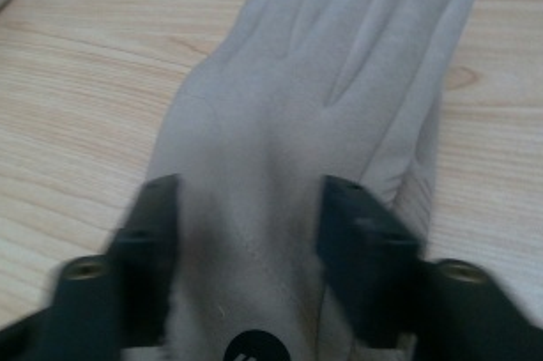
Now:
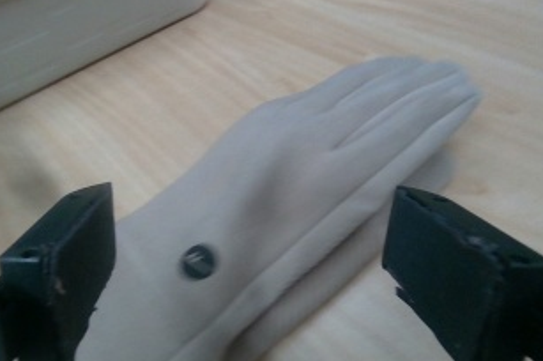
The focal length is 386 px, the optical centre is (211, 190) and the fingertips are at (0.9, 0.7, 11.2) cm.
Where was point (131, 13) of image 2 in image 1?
out of view
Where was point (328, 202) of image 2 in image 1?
[351, 175]
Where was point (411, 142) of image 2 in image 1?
[421, 59]
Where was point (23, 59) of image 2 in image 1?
out of view
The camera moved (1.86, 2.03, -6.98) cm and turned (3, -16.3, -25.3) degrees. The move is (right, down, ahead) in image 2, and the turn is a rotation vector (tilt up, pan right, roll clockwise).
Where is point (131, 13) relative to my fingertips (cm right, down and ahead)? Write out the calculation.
In image 1: out of view, so can't triangulate
Depth by eye ≈ 30.6 cm
Right of the camera ≈ -6.4 cm
Down from the camera ≈ -14.2 cm
From the fingertips = (right, down, depth) - fingertips = (-6.4, -14.2, 30.6) - (0.9, 0.7, 11.2) = (-7.3, -14.9, 19.4) cm
Is that point where the fingertips would close? no
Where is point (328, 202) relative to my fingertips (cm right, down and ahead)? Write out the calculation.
In image 1: (351, 175)
Lens distortion: small
Without the rotation = (351, 175) rotated by (-3, 16.3, 25.3) degrees = (477, 292)
Disparity in x = 477 - 328 = 149 px
Pixels from centre = 477 - 211 = 266 px
Depth = (focal length * move right - pixels from centre * move ahead) / disparity = (386 * 1.86 - 266 * (-6.98)) / 149 = (717.96 - (-1856.68)) / 149 = 2574.64 / 149 = 17.3 cm
Right of the camera = (x - centre x) * depth / focal length = (328 - 211) * 17.3 / 386 = 5.2 cm
Down from the camera = (y - centre y) * depth / focal length = (202 - 190) * 17.3 / 386 = 0.5 cm
From the fingertips = (right, down, depth) - fingertips = (5.2, 0.5, 17.3) - (0.9, 0.7, 11.2) = (4.3, -0.2, 6.1) cm
Is that point where the fingertips would close? no
